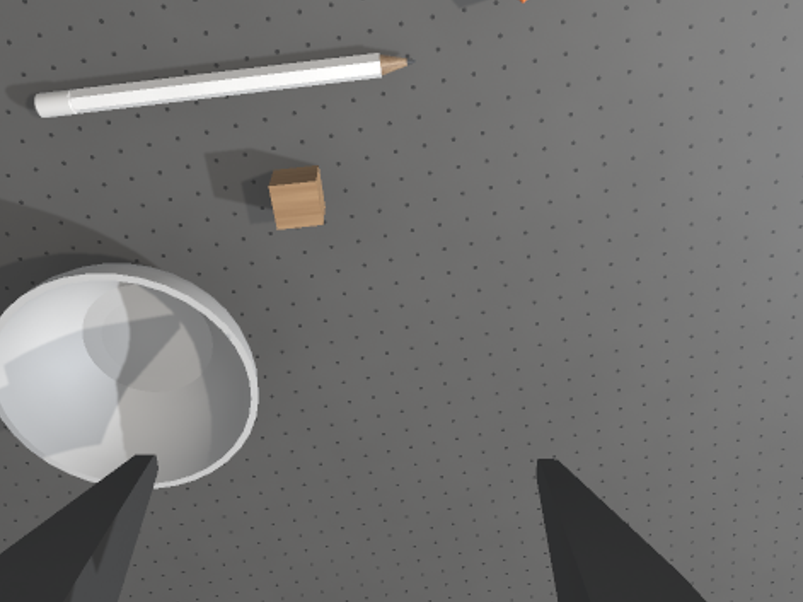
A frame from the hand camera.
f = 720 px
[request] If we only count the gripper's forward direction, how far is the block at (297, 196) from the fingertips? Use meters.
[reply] Counting only the direction the gripper points, the block at (297, 196) is ahead of the jaw tips by 0.143 meters.
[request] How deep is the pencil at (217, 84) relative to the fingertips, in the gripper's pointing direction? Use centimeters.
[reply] Ignoring sideways offset, the pencil at (217, 84) is ahead of the fingertips along the tool axis by 15.1 centimeters.
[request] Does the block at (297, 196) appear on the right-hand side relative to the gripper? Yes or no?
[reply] no
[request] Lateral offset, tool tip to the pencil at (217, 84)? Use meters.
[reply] The side offset from the fingertips to the pencil at (217, 84) works out to 0.057 meters left.
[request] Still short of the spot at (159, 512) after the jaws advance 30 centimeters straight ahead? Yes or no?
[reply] no
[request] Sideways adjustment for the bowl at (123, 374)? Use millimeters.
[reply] Seen from the wrist camera, the bowl at (123, 374) is offset from the fingertips by 118 millimeters left.
